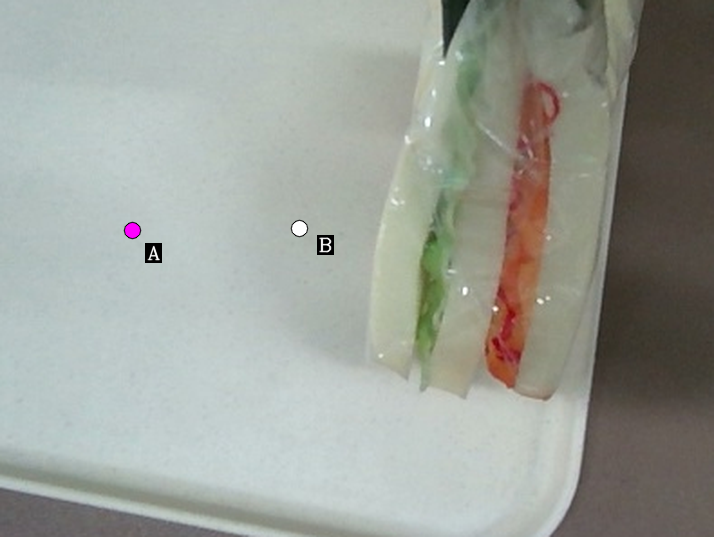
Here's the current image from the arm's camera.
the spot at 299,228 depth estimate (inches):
8.9
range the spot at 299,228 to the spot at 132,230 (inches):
2.1
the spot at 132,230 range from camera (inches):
9.1
